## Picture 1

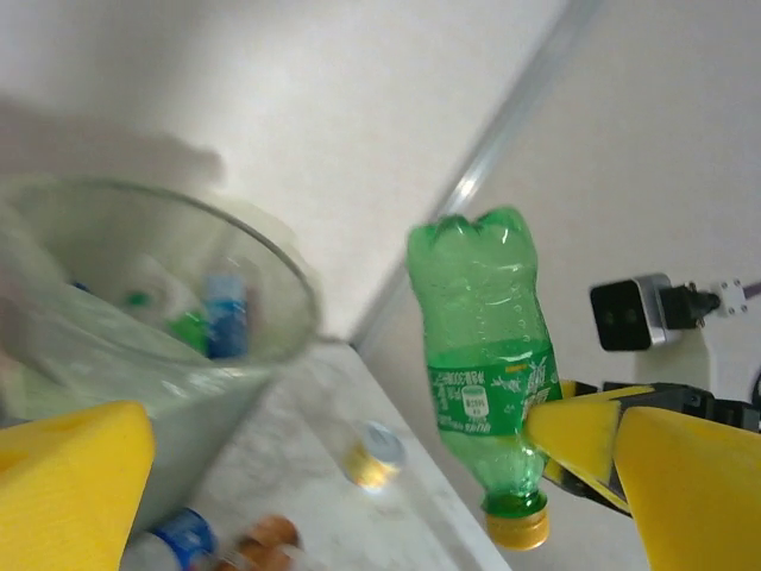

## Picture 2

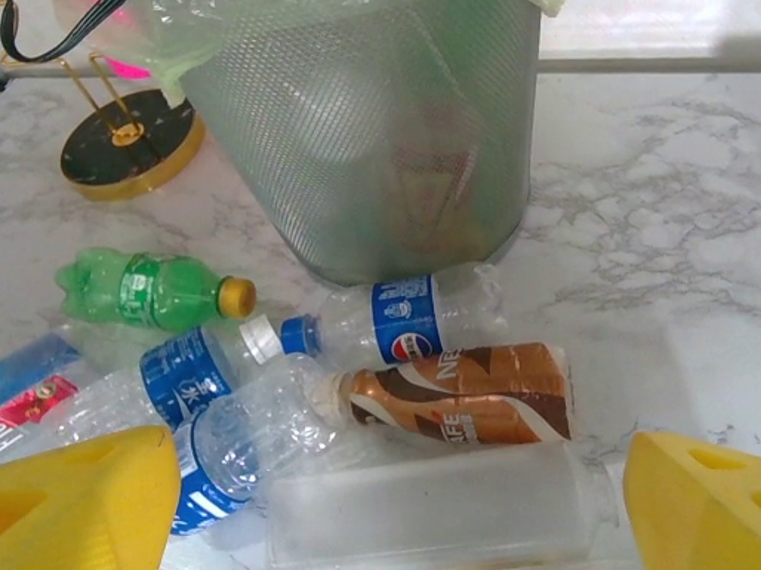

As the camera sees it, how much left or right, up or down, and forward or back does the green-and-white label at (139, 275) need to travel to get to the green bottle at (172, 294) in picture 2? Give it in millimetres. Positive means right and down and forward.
[+27, +13, -6]
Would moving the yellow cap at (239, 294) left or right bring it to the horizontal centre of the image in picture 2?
right
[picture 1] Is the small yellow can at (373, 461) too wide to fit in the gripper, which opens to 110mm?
no
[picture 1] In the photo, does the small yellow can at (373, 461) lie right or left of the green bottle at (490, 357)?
left
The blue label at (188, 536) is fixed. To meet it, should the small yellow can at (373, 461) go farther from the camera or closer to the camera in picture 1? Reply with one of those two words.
closer
